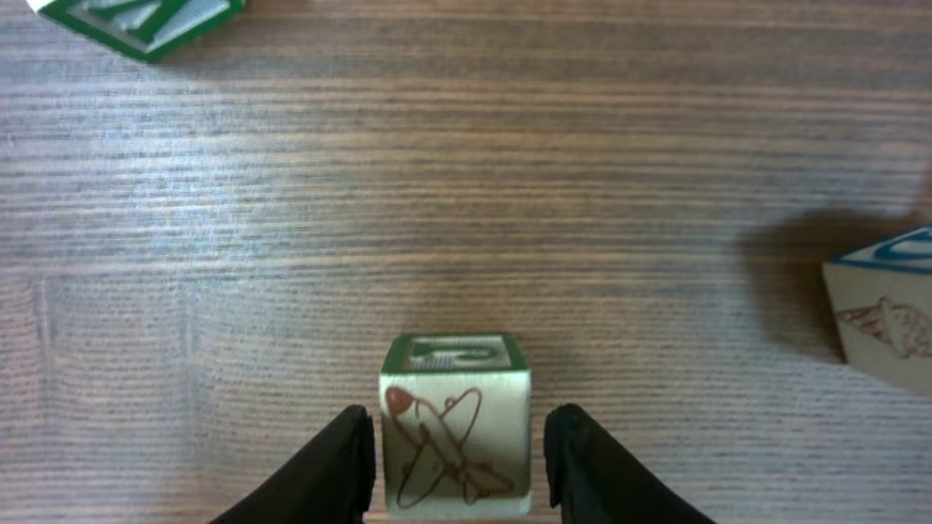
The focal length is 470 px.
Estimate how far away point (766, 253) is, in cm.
12.1
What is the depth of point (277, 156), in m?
0.117
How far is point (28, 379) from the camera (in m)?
0.121
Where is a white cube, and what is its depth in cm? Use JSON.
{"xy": [455, 379], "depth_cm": 8.8}
